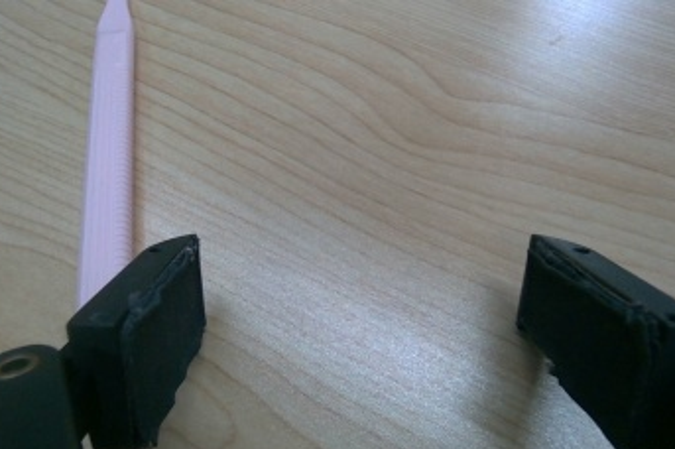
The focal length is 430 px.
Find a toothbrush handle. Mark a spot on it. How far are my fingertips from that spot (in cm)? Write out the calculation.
Where the fingertips would meet: at (357, 261), depth ≈ 11.2 cm
Toothbrush handle: at (109, 148), depth ≈ 13.0 cm
Forward = object depth − fingertip depth = 13.0 − 11.2 = 1.8 cm
Right of the fingertips ≈ -7.4 cm
Down from the fingertips ≈ -3.3 cm
Straight-line distance = √(forward² + right² + down²) = √(1.8² + (-7.4)² + (-3.3)²) = 8.3 cm
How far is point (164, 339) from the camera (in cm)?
7.2
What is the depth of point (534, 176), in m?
0.126
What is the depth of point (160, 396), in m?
0.070
